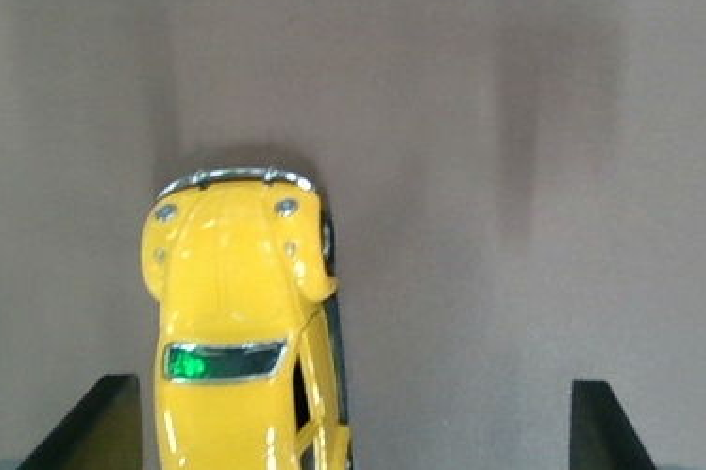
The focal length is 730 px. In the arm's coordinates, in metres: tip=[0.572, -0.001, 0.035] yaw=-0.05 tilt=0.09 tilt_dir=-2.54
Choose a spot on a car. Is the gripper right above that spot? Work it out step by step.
Car: at (246, 382)
Where the gripper would land: (379, 323)
Offset right in the picture ≈ -0.028 m
Offset up in the picture ≈ 0.001 m
Picture right, in the arm's axes = (cos(yaw), sin(yaw)) = (cos(-0.05), sin(-0.05)) = (0.999, -0.050)
Picture up, in the arm's axes = (-sin(yaw), cos(yaw)) = (0.050, 0.999)
Move = offset right · picture right + offset up · picture up = -0.028 · (0.999, -0.050) + 0.001 · (0.050, 0.999) = (-0.028, 0.002) m
Goal = tip + move = (0.572, -0.001) + (-0.028, 0.002) = (0.544, 0.001) m
Distance to move = √((-0.028)² + 0.002²) = 0.028 m
Lined up (within 0.02 m)? 0.028 ≥ 0.02, so no
